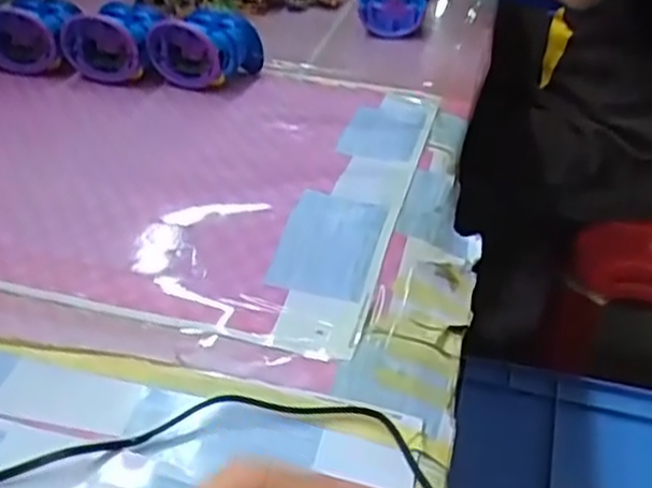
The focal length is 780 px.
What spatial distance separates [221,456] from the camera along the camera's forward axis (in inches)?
16.65

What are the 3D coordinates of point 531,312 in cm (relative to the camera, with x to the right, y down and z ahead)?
(36.6, 12.3, 137.7)

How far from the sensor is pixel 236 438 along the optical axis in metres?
0.430

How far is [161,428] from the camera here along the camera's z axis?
43.0cm

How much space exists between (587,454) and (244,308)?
557 millimetres

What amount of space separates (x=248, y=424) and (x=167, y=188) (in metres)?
0.238

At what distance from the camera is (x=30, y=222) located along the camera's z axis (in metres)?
0.580

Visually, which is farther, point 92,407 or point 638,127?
point 638,127

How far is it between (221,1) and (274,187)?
45.6 centimetres

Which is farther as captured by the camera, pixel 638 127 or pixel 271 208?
pixel 638 127

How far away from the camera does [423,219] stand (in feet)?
1.976

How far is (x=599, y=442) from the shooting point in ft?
3.007

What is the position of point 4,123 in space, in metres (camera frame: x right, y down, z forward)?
(-0.284, -0.107, 0.696)

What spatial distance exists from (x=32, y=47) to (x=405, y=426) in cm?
55.7

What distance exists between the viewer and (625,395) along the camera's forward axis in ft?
3.120

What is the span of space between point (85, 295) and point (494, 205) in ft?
2.217

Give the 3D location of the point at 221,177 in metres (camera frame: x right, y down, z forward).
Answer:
(-0.084, -0.054, 0.629)

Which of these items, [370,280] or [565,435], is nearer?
[370,280]

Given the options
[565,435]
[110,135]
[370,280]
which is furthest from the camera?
[565,435]

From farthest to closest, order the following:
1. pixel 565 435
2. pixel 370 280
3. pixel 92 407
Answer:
pixel 565 435, pixel 370 280, pixel 92 407

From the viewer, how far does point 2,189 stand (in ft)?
1.978

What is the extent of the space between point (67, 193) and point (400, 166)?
0.270m

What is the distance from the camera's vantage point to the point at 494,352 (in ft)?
4.658
